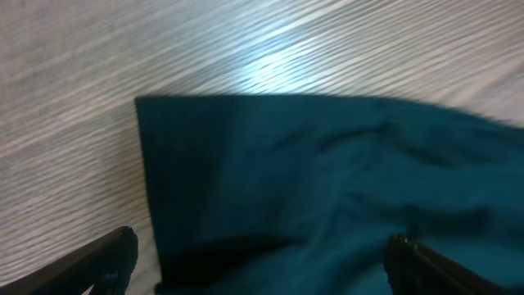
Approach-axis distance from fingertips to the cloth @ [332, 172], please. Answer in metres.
0.113 metres

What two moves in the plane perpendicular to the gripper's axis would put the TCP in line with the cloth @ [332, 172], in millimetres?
56 millimetres to the right, then 39 millimetres down

